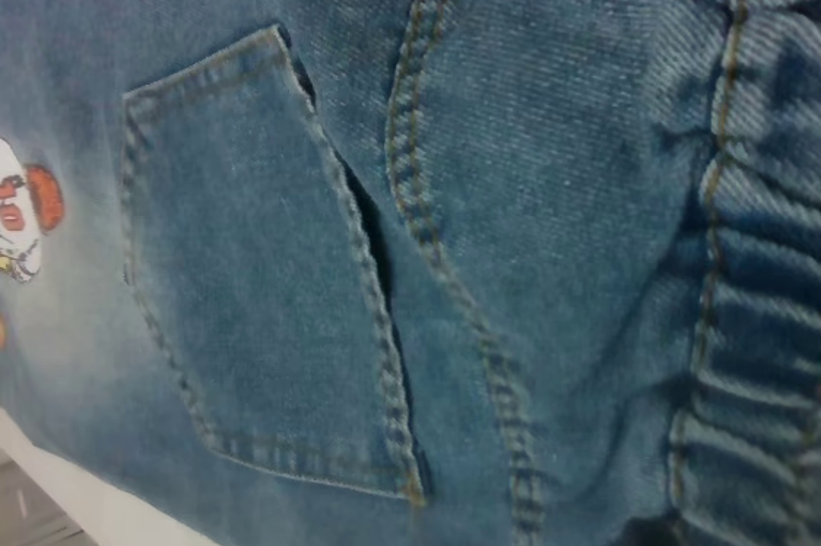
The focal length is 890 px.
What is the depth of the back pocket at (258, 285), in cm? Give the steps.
True size ≈ 12.3 cm
Endpoints: (181, 71), (329, 482)
Size in the image = √((329 − 181)² + (482 − 71)²) = 437 px
Distance from the camera = focal length × true size / size in the image = 890 × 12.3 / 437 = 25.1 cm
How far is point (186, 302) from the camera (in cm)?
28.7
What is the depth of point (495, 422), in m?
0.195
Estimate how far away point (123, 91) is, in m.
0.275
